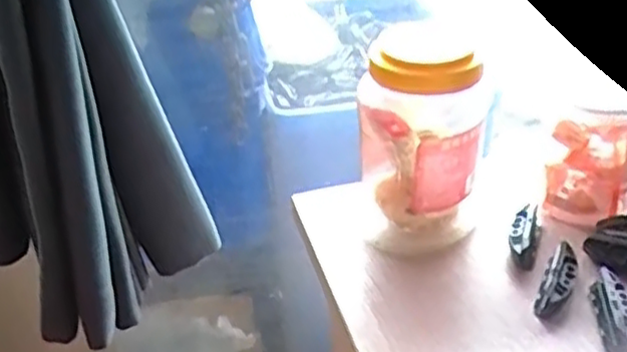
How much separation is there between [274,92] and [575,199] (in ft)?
2.298

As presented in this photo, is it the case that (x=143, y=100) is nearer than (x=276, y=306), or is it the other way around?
(x=143, y=100)

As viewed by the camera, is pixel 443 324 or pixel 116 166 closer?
pixel 443 324

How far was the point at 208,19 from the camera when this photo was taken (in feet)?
2.966

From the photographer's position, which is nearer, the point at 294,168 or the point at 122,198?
the point at 122,198

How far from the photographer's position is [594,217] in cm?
60.1

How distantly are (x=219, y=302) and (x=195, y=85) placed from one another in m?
0.478

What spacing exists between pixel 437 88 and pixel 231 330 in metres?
0.853

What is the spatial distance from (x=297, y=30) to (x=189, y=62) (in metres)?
0.584

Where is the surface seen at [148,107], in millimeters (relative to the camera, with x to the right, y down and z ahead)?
(-138, -57, 606)

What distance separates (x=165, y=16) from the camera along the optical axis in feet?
2.792

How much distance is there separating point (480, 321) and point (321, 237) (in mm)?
143

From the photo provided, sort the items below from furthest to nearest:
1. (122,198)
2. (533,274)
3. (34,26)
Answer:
(122,198) → (533,274) → (34,26)

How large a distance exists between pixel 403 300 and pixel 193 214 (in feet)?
0.767

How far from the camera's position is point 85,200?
0.586 metres

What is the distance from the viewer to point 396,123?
53.1 centimetres

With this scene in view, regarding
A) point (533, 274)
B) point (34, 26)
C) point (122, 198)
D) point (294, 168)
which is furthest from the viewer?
point (294, 168)

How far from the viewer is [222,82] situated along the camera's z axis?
947 millimetres

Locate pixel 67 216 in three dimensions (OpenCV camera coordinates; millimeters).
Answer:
(-200, 33, 585)

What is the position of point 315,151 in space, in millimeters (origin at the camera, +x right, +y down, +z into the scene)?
(3, -41, 1216)

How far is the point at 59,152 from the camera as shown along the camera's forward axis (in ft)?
1.834

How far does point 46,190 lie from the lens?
0.570m

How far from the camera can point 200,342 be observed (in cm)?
128.4
